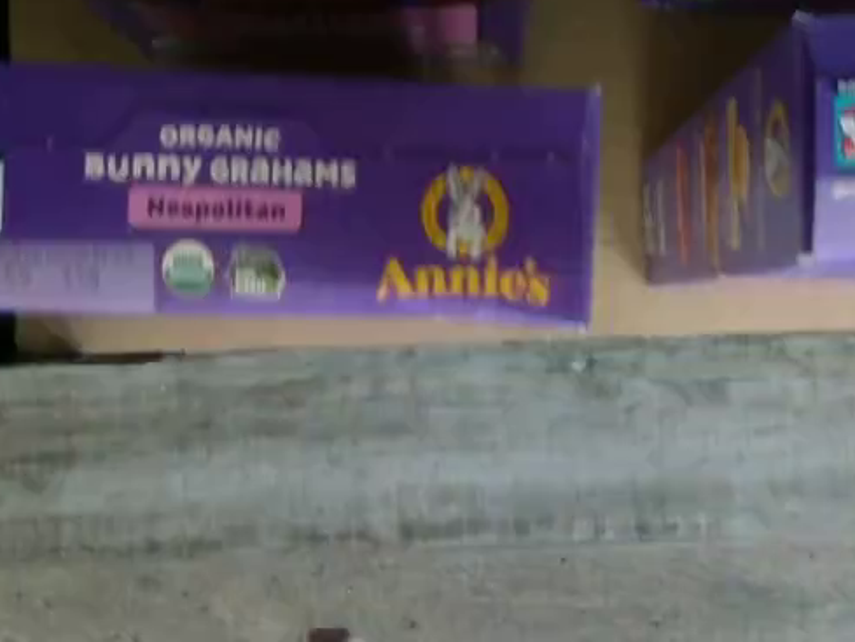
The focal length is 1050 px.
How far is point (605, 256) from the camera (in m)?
0.388
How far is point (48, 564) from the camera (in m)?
0.461
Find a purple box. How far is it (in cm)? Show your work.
Position in the image: (186, 195)
Endpoints: (222, 314), (230, 85)
Size in pixels = sqrt((230 - 222)^2 + (314 - 85)^2) = 229 px
True size ≈ 4.2 cm
Depth = focal length * true size / size in pixels = 1050 * 4.2 / 229 = 19.3 cm
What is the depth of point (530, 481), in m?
0.451
